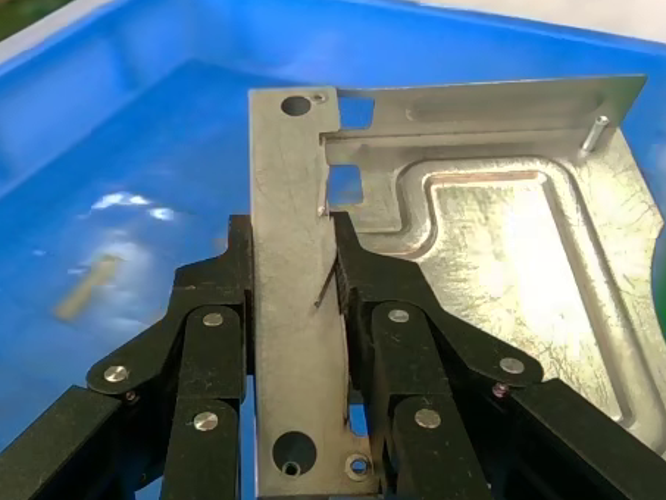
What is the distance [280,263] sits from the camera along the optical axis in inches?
5.95

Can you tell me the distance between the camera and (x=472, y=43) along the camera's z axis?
381 millimetres

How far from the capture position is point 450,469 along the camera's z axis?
9.0 centimetres

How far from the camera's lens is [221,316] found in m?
0.120

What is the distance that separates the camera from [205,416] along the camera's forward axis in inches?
3.79

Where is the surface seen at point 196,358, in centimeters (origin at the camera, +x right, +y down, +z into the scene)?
(-2.4, 1.8, 10.8)

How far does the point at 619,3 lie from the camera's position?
496 mm

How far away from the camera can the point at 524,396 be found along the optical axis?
0.106 metres

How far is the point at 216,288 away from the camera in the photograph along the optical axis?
129 millimetres

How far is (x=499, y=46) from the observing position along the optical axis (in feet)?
1.223
